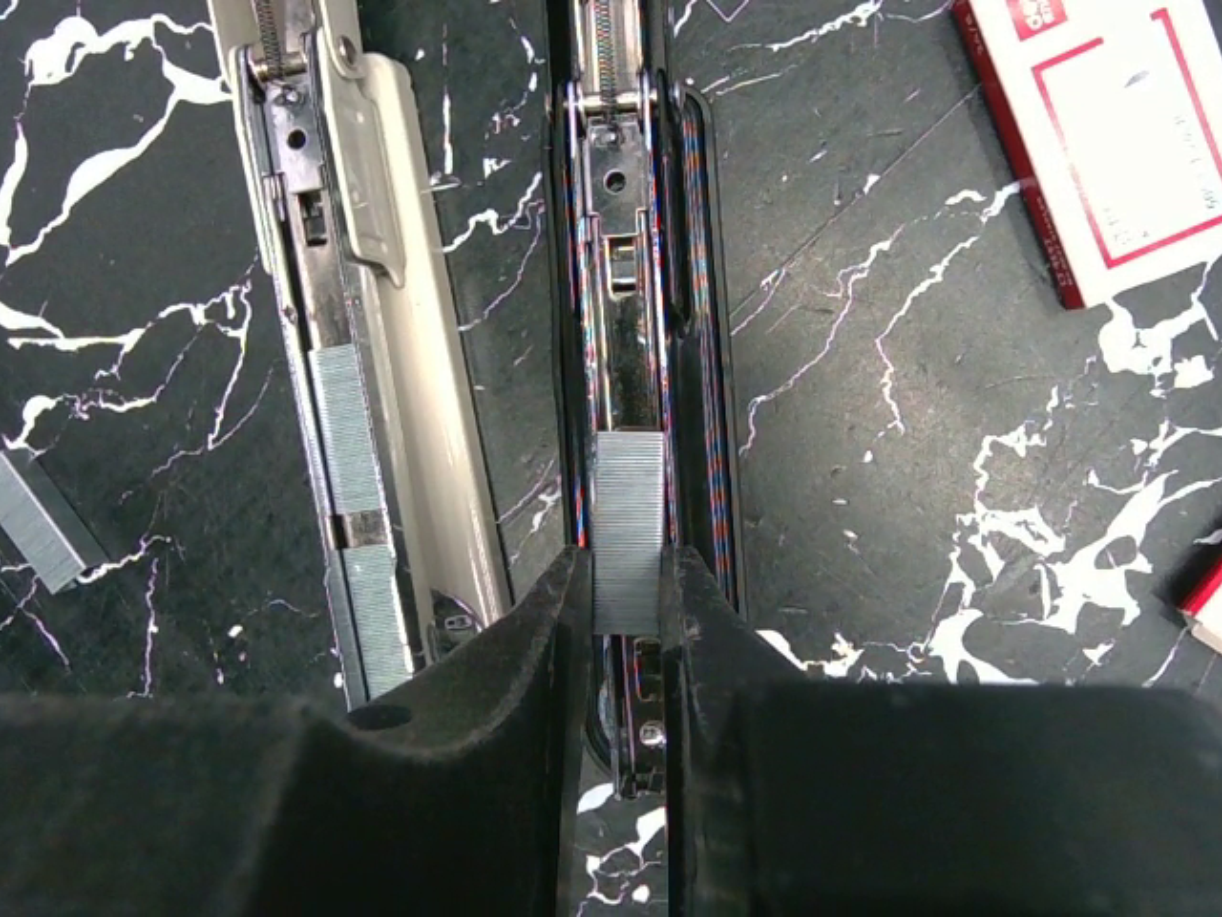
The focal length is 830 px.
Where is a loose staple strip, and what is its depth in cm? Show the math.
Pixel: (37, 518)
Edge pixels: (10, 537), (62, 498)
Size in the image = sqrt((62 - 10)^2 + (537 - 498)^2) = 65 px
Physical size ≈ 1.5 cm
Depth = focal length * physical size / size in the image = 830 * 1.5 / 65 = 19.2 cm
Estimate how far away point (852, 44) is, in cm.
17.4
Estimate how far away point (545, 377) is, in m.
0.190
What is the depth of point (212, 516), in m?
0.204
